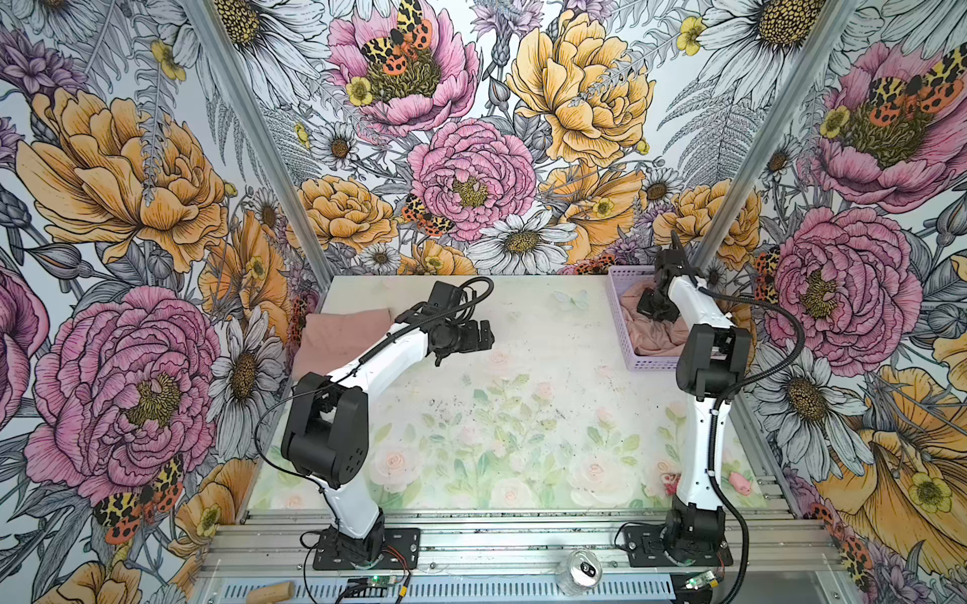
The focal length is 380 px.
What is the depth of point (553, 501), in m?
0.82
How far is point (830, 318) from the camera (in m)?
0.77
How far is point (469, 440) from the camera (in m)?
0.90
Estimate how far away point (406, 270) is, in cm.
126.6
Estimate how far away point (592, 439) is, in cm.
90.4
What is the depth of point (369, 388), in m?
0.51
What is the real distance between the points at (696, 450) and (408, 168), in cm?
89.9
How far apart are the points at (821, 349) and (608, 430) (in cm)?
47.1
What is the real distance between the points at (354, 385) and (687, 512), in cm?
59.6
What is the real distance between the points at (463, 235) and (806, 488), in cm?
104.0
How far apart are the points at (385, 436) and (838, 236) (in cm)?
104.4
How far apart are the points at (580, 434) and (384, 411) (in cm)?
48.1
